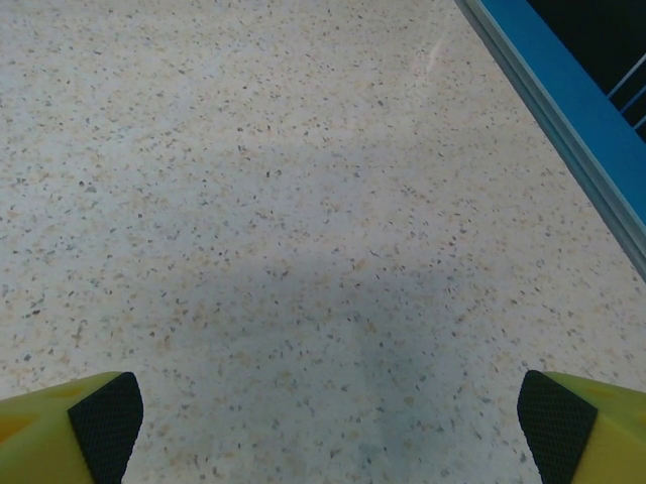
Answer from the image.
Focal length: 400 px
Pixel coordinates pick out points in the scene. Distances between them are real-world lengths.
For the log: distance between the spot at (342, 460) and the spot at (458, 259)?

~0.118m

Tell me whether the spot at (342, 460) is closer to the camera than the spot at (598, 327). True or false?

true

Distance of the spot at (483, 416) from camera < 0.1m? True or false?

false

